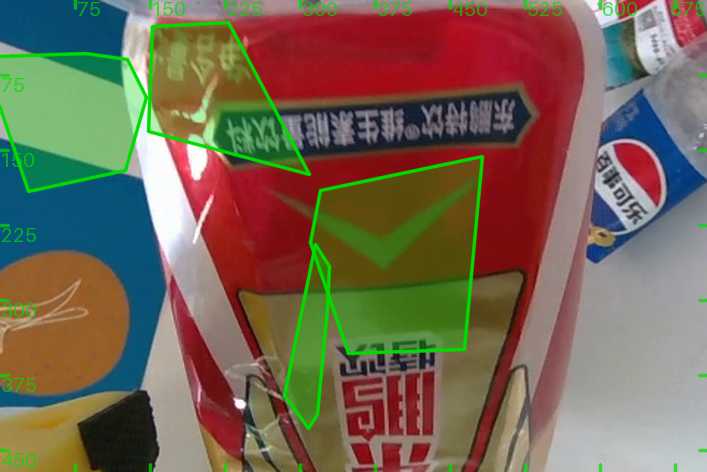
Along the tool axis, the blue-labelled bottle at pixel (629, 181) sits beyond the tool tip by 21.2 cm.
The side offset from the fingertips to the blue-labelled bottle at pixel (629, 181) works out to 10.3 cm right.
